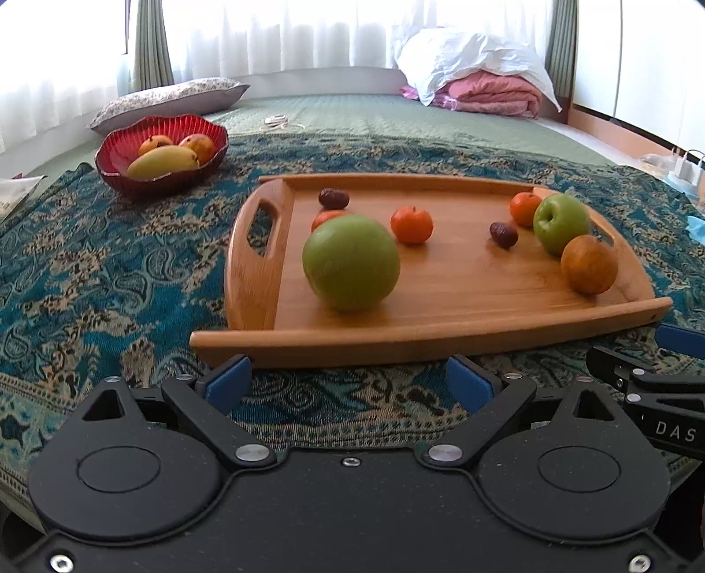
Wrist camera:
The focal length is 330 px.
With the camera at the origin and axes x right, y down, z forward, what are the coordinates of the green apple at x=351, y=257 in cm?
[0.0, -1.1, 17.9]
